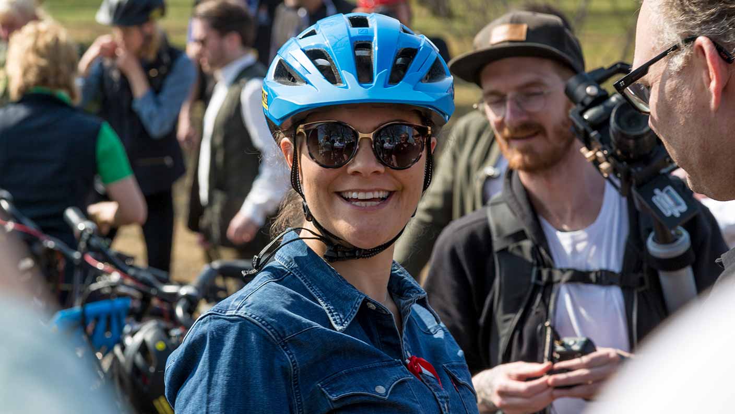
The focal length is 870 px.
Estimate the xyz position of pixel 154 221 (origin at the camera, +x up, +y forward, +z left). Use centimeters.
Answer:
(-12, 720, 177)

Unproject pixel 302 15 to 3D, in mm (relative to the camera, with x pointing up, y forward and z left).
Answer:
(1769, 8031, 601)

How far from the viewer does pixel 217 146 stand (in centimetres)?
607

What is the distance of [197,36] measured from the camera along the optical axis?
6.49 metres

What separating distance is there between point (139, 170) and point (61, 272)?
253 centimetres

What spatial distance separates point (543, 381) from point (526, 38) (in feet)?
4.38

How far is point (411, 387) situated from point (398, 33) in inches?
34.7

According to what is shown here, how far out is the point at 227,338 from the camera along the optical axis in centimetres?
175

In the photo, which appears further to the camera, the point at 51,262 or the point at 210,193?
the point at 210,193

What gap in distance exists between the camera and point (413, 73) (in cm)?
211

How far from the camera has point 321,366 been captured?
5.98 feet

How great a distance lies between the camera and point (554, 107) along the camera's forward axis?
338cm

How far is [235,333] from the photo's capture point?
1.76 metres

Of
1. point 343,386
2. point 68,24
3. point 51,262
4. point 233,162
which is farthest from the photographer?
point 68,24

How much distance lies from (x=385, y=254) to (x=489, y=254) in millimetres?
1140

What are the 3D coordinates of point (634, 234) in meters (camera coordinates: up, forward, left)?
(-0.10, 3.07, -0.94)

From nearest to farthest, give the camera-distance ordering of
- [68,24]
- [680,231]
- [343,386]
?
[343,386] < [680,231] < [68,24]

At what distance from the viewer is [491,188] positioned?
12.8 ft

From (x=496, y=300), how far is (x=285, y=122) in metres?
1.33

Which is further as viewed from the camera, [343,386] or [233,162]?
[233,162]

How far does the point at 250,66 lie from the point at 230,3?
598 millimetres

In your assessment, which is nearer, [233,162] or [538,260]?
[538,260]

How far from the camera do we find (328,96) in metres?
2.01
